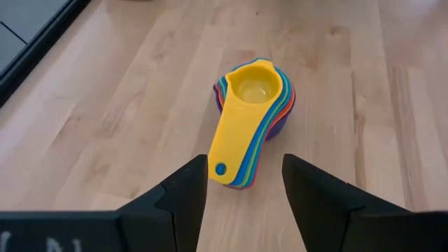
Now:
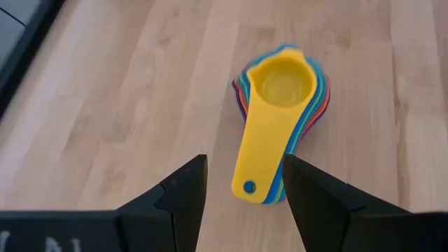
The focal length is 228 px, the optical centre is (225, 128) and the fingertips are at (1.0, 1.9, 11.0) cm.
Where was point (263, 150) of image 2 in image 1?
[234, 137]
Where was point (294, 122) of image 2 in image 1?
[262, 115]
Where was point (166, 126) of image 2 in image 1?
[152, 126]
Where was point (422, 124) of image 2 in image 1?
[377, 133]
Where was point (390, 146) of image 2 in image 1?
[350, 151]
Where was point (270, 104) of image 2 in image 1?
[243, 101]
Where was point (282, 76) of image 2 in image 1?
[255, 82]
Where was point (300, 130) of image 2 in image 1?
[267, 123]
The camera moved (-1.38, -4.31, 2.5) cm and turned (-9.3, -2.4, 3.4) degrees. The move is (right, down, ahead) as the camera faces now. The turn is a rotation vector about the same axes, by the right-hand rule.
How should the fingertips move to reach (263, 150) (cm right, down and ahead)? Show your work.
In image 1: (234, 137)
Lens distortion: small
Corrected for the turn = (234, 137) rotated by (9.3, 2.4, -3.4) degrees = (243, 99)
Shift in y = 99 - 150 = -51 px
Pixels from centre = 99 - 128 = -29 px
Depth = (focal length * move down - pixels from centre * move ahead) / shift = (228 * (-4.31) - (-29) * 2.5) / (-51) = (-982.68 - (-72.5)) / (-51) = -910.18 / (-51) = 17.8 cm
Right of the camera = (x - centre x) * depth / focal length = (263 - 225) * 17.8 / 228 = 3.0 cm
Down from the camera = (y - centre y) * depth / focal length = (150 - 128) * 17.8 / 228 = 1.7 cm
From the fingertips = (right, down, depth) - fingertips = (3.0, 1.7, 17.8) - (1.0, 1.9, 11.0) = (2.0, -0.2, 6.8) cm
Between the fingers? no
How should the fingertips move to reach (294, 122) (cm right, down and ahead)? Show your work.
In image 1: (262, 115)
Lens distortion: small
Corrected for the turn = (262, 115) rotated by (9.3, 2.4, -3.4) degrees = (271, 74)
Shift in y = 74 - 122 = -48 px
Pixels from centre = 74 - 128 = -54 px
Depth = (focal length * move down - pixels from centre * move ahead) / shift = (228 * (-4.31) - (-54) * 2.5) / (-48) = (-982.68 - (-135)) / (-48) = -847.68 / (-48) = 17.7 cm
Right of the camera = (x - centre x) * depth / focal length = (294 - 225) * 17.7 / 228 = 5.4 cm
Down from the camera = (y - centre y) * depth / focal length = (122 - 128) * 17.7 / 228 = -0.5 cm
From the fingertips = (right, down, depth) - fingertips = (5.4, -0.5, 17.7) - (1.0, 1.9, 11.0) = (4.4, -2.4, 6.7) cm
Between the fingers? no
